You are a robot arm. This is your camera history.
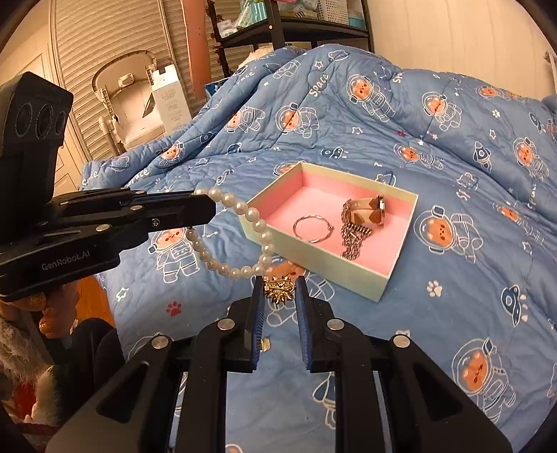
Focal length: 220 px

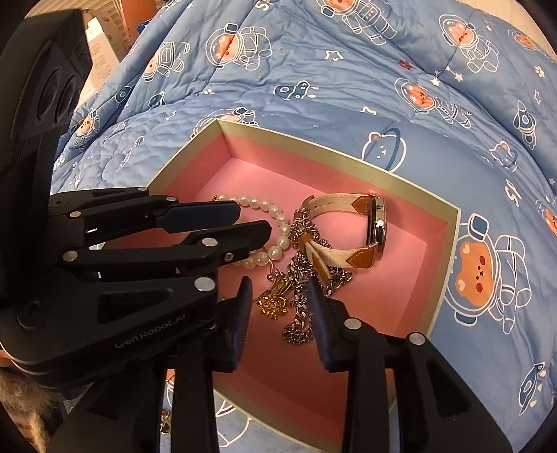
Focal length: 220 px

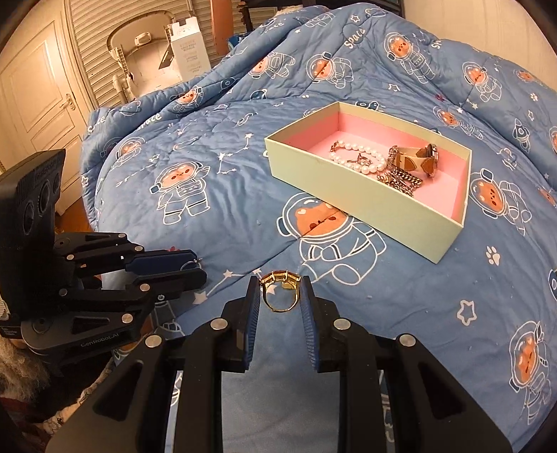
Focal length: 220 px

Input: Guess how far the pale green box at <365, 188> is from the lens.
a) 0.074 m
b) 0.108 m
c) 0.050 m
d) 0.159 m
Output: d) 0.159 m
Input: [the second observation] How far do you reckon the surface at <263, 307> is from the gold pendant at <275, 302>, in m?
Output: 0.009 m
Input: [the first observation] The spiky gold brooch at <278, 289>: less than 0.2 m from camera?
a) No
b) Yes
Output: b) Yes
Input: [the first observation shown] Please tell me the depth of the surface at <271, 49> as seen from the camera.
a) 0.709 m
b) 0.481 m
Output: a) 0.709 m
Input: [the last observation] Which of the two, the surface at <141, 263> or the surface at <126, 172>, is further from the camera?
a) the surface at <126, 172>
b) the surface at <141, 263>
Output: a) the surface at <126, 172>
